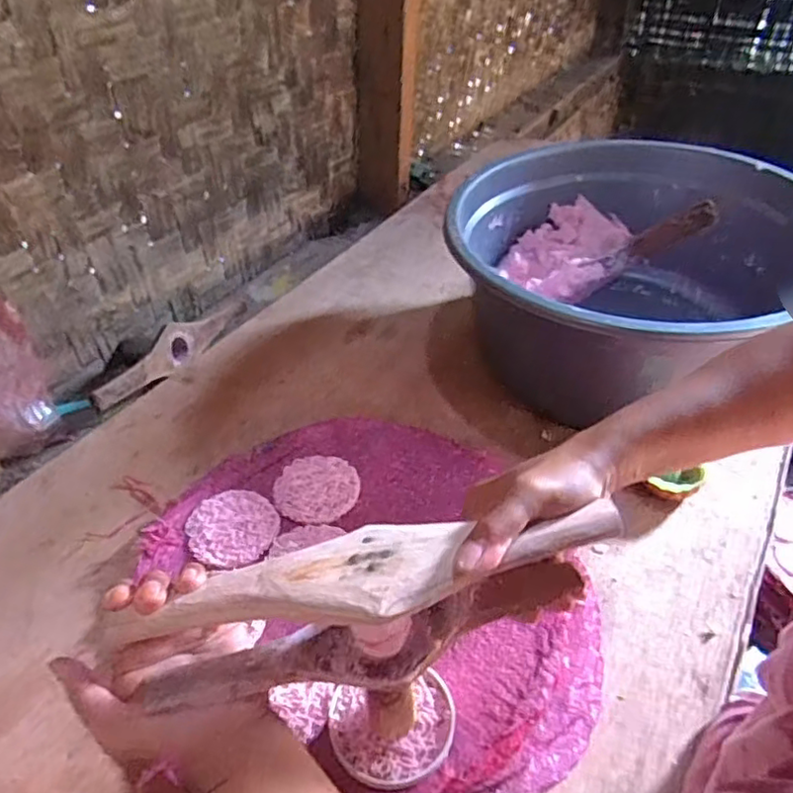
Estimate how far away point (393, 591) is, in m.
0.338
